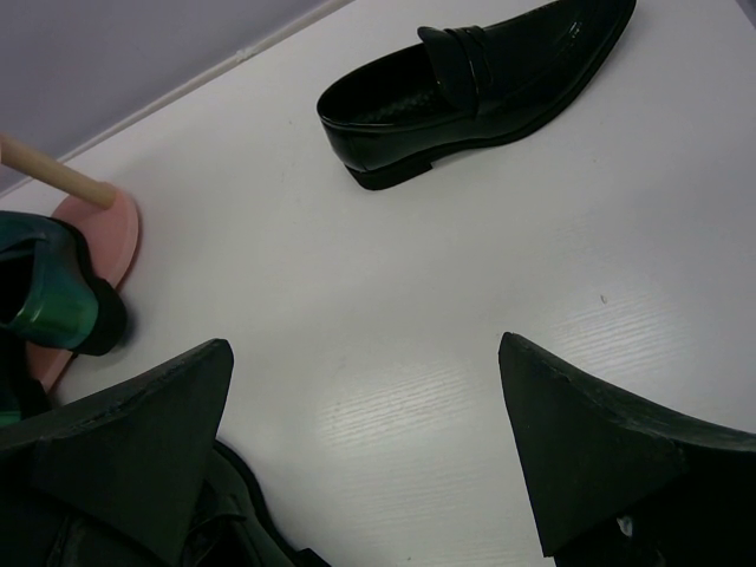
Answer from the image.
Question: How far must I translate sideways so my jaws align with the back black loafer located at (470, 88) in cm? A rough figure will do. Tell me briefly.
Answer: About 8 centimeters right.

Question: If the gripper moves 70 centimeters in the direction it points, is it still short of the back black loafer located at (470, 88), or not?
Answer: Nope.

